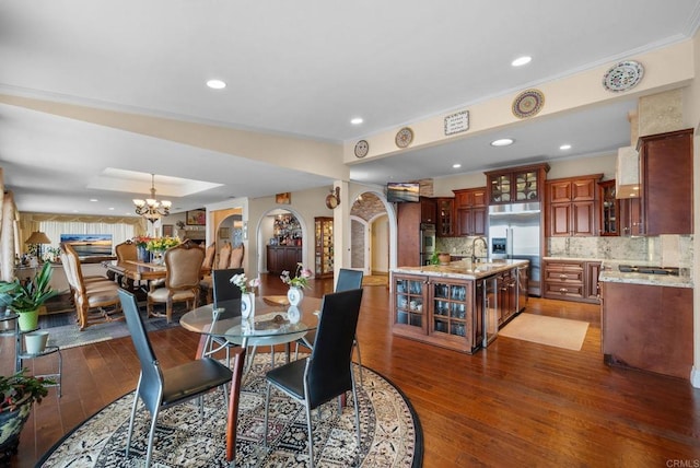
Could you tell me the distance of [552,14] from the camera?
2.05 meters

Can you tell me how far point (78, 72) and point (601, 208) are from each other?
7431mm

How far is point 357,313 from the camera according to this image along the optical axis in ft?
5.98

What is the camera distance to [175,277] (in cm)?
448

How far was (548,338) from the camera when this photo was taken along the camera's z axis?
3.77m

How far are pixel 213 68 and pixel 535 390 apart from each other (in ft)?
12.3

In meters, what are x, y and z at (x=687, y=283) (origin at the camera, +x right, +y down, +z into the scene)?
(2.86, 0.42, 2.63)

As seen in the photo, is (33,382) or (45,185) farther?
(45,185)

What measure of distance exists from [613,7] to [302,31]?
80.0 inches

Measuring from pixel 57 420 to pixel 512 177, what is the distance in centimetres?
706

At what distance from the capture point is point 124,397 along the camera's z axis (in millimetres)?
2410

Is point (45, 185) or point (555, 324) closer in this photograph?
point (555, 324)

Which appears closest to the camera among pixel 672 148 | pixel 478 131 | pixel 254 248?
pixel 672 148

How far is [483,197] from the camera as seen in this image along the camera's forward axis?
6.85m

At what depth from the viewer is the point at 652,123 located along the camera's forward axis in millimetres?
2805

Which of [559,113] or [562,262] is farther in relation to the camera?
[562,262]

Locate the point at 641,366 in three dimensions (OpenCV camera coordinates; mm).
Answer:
(2675, 1219, 2852)

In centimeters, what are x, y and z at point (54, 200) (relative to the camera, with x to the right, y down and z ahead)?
(-817, -92, 859)

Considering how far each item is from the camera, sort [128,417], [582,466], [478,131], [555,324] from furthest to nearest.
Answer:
[555,324] > [478,131] > [128,417] > [582,466]

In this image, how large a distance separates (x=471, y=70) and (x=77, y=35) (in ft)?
9.89

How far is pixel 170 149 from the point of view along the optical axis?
382cm

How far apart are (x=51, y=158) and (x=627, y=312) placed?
6.99 m

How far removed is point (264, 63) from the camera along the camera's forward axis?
255 cm
